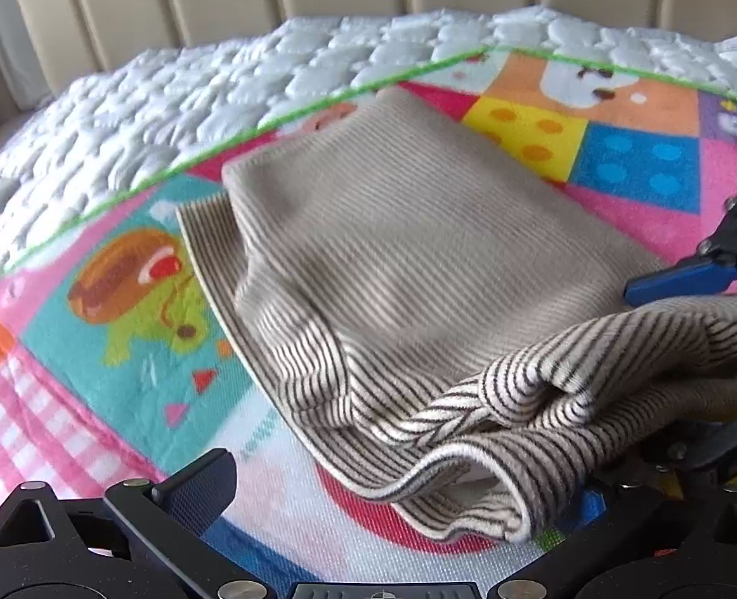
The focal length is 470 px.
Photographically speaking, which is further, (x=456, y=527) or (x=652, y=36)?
(x=652, y=36)

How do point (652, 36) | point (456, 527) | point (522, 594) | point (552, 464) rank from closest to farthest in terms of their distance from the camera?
point (522, 594), point (552, 464), point (456, 527), point (652, 36)

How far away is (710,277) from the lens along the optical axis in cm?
16.7

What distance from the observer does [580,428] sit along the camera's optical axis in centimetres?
11.7

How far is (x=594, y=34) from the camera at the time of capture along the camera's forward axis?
0.496 metres

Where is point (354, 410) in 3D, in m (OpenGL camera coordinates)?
(-0.005, -0.043, -0.184)

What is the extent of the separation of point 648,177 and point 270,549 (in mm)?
334

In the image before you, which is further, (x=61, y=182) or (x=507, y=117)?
(x=61, y=182)

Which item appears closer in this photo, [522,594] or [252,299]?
[522,594]

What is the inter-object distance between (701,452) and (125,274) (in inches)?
13.28

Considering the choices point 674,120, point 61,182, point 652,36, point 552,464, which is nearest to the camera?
point 552,464

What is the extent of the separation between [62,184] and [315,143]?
0.338 meters

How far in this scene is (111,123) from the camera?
512mm

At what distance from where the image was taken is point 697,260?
0.562 feet

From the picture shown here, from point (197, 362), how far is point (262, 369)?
0.048 m

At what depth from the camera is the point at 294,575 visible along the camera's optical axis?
0.166 metres

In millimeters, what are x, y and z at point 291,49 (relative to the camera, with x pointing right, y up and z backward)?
(-101, 329, -557)

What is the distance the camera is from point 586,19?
0.548 metres

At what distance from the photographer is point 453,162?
0.256m

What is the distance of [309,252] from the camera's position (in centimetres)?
23.5

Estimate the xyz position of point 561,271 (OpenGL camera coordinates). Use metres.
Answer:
(0.091, 0.014, -0.211)

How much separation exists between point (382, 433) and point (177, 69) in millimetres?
647

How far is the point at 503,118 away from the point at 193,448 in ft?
1.106
